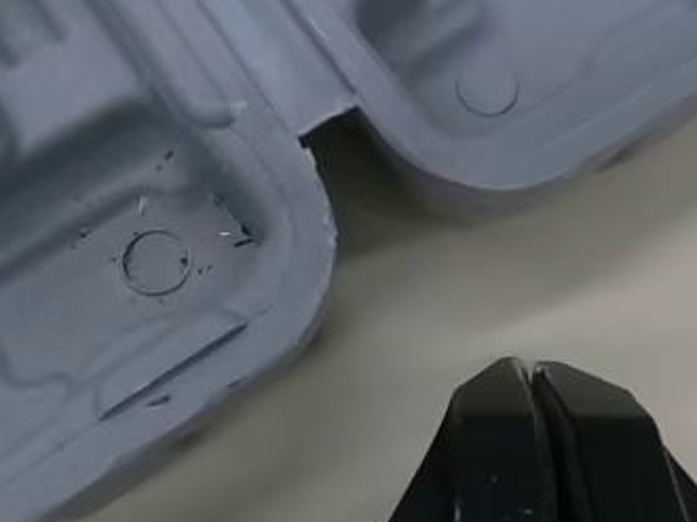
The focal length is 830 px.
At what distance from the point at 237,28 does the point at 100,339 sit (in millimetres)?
39

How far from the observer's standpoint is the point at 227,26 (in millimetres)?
93

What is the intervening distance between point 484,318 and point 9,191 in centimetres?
5.8

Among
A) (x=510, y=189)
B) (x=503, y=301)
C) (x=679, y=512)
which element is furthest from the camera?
(x=503, y=301)

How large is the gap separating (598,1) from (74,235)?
74 millimetres

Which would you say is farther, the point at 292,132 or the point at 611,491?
the point at 292,132

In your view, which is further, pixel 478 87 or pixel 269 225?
pixel 478 87

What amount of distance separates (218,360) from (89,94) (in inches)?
1.51

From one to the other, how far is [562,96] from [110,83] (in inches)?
2.02

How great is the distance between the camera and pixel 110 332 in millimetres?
101

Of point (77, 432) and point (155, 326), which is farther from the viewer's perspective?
point (155, 326)

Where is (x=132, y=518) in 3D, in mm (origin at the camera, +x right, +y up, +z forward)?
(-25, -31, 100)

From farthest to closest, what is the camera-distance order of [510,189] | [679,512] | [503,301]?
1. [503,301]
2. [510,189]
3. [679,512]

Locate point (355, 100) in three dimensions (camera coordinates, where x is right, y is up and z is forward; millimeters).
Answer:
(1, 17, 89)

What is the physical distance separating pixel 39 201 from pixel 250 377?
0.040m

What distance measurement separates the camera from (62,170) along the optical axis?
0.335ft

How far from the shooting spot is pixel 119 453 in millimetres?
78

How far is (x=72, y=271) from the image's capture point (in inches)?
4.06

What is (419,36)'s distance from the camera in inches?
4.17

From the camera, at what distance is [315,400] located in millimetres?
102

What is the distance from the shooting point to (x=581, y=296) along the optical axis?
0.343ft

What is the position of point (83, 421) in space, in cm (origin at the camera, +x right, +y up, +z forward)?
(-2.4, -1.5, 8.0)

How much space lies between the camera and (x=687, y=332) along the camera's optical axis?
103 millimetres
